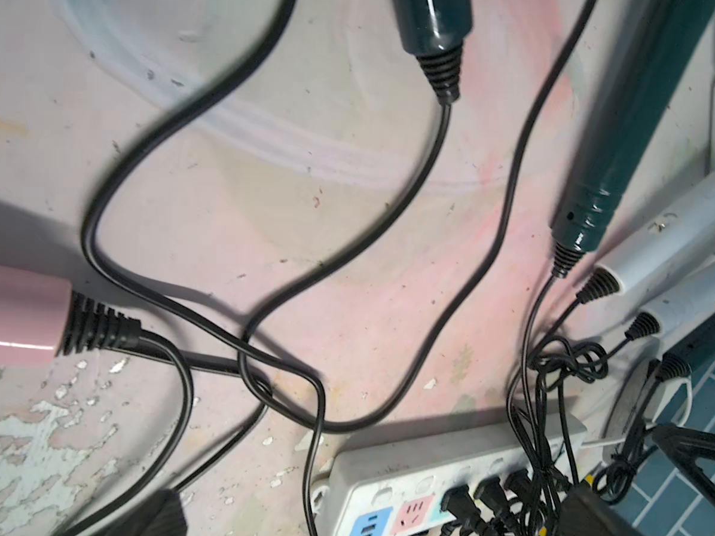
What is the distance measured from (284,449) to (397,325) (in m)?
0.108

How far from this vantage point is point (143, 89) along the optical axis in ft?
0.514

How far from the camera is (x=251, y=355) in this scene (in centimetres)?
21.5

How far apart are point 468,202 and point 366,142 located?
0.085 meters

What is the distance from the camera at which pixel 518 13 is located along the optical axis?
0.210 meters

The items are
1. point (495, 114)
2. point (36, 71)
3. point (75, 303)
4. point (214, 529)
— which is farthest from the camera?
point (214, 529)

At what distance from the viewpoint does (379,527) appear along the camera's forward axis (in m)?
0.312

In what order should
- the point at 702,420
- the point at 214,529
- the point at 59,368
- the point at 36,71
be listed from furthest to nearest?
1. the point at 702,420
2. the point at 214,529
3. the point at 59,368
4. the point at 36,71

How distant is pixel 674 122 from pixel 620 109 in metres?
0.123

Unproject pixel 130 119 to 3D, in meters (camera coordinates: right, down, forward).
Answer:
(-0.087, -0.054, 0.159)

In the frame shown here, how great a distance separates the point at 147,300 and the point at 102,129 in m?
0.070

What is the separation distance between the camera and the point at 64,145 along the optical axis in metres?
0.153

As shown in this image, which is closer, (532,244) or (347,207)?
(347,207)

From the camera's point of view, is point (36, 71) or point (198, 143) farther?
point (198, 143)

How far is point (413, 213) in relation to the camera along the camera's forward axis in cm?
23.7

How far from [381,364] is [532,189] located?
0.155 m

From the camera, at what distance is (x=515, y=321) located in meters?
0.331

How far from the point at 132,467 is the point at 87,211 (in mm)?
139

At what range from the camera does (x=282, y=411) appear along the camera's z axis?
0.245 m

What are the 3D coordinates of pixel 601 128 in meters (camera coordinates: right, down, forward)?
(0.154, -0.082, 0.246)

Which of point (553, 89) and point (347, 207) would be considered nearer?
point (347, 207)

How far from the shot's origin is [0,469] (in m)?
0.195

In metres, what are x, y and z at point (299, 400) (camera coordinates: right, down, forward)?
(-0.037, 0.080, 0.261)
